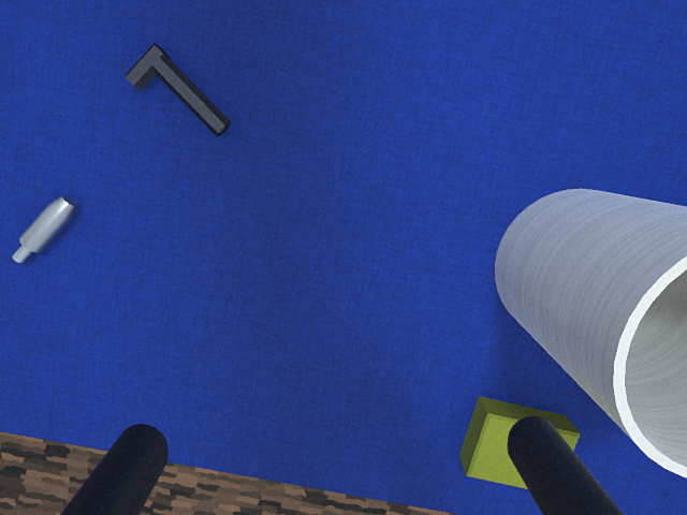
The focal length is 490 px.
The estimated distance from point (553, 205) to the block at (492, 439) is 115 mm.
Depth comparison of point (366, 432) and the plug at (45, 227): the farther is point (366, 432).
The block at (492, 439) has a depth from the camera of 234 mm.
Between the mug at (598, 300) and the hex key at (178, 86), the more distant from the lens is the hex key.
